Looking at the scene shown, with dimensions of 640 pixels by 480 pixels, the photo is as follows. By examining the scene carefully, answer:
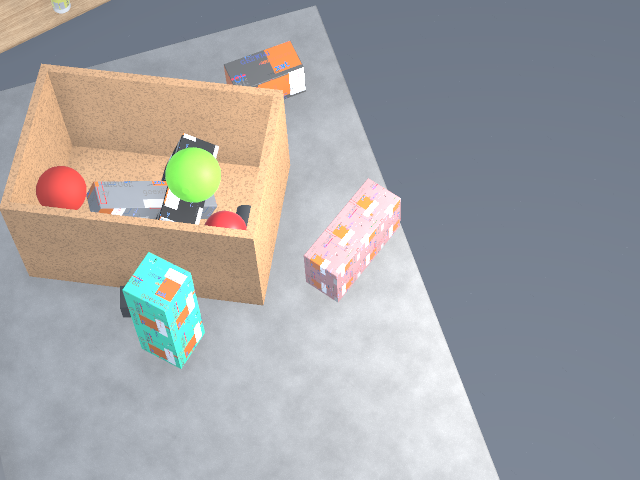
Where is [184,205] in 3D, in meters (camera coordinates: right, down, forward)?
(-0.207, -0.053, 2.307)

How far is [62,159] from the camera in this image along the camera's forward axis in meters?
2.48

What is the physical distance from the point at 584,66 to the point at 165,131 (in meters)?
1.49

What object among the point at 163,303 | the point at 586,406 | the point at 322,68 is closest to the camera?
the point at 163,303

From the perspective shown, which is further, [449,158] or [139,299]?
[449,158]

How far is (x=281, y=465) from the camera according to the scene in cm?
225.2

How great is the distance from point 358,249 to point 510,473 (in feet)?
3.30

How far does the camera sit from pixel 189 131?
2430mm

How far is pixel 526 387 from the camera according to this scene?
323.1cm

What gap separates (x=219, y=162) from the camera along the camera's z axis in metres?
2.50

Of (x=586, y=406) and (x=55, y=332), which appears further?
(x=586, y=406)

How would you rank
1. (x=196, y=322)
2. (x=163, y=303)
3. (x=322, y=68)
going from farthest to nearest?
(x=322, y=68), (x=196, y=322), (x=163, y=303)

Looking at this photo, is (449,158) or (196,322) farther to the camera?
(449,158)

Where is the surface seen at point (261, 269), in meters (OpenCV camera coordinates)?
(-0.089, 0.045, 2.306)

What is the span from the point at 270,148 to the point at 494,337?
118.0cm

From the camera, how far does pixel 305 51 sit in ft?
8.55

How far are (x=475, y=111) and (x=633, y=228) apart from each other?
1.531 ft

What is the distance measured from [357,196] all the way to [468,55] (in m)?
1.37

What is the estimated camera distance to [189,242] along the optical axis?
222.6 cm

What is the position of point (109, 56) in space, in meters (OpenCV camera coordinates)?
(-0.512, -0.446, 3.678)

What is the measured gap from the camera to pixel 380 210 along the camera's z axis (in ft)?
7.70

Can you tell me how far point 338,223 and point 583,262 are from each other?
46.17 inches

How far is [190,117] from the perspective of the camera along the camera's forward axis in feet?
7.85
